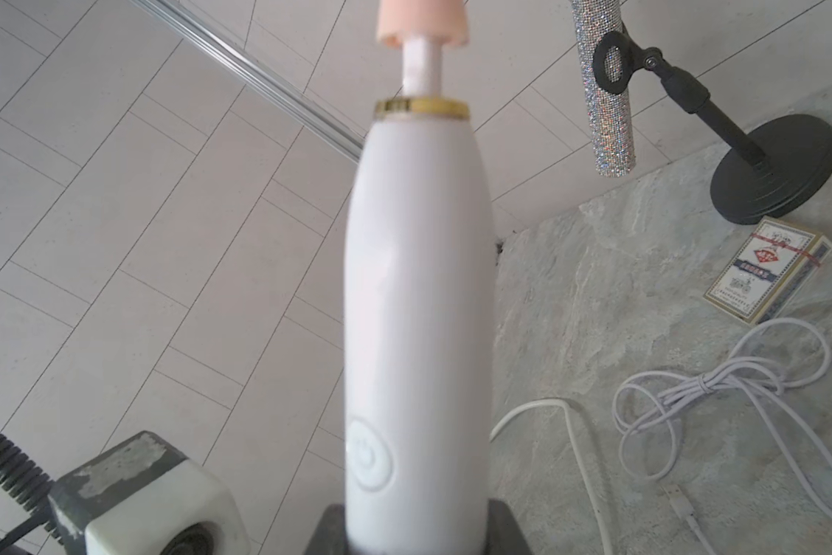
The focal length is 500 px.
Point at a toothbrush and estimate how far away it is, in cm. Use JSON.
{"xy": [422, 209], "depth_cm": 6.8}
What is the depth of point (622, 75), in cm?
45.3
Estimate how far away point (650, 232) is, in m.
0.608
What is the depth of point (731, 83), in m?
0.539
